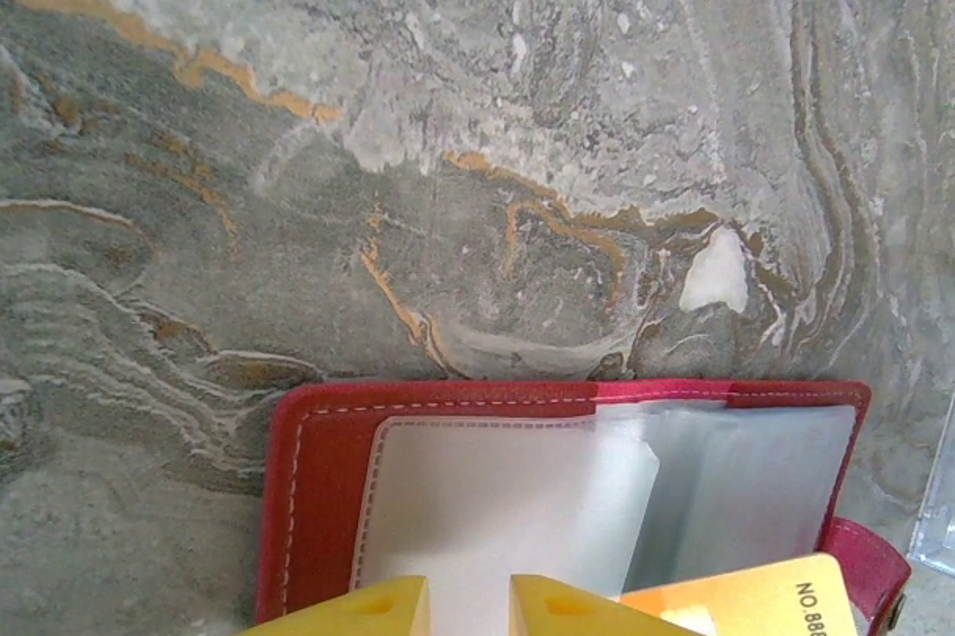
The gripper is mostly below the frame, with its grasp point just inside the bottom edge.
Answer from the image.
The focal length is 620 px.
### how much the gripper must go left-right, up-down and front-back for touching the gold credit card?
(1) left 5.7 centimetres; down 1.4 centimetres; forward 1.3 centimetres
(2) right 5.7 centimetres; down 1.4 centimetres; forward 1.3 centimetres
2

